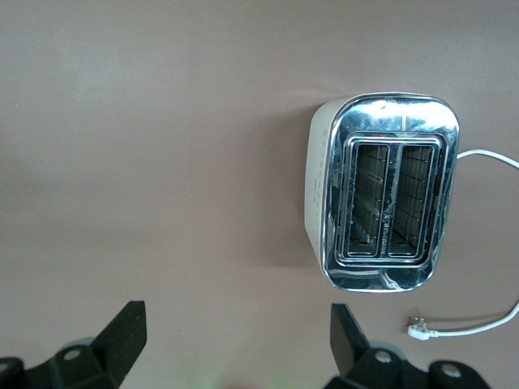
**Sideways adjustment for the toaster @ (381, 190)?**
6.3 in to the right.

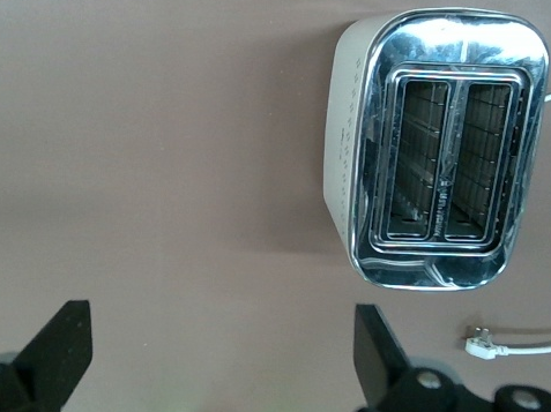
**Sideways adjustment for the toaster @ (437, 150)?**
6.7 in to the right.

